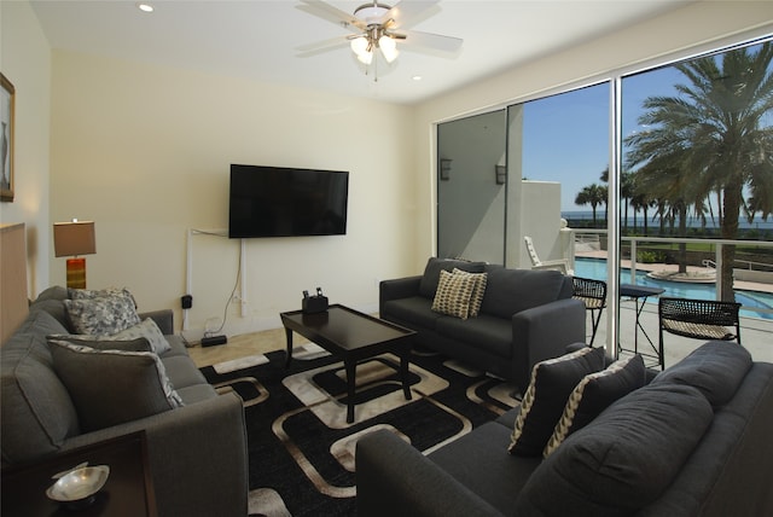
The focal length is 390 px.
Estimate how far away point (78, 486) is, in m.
1.02
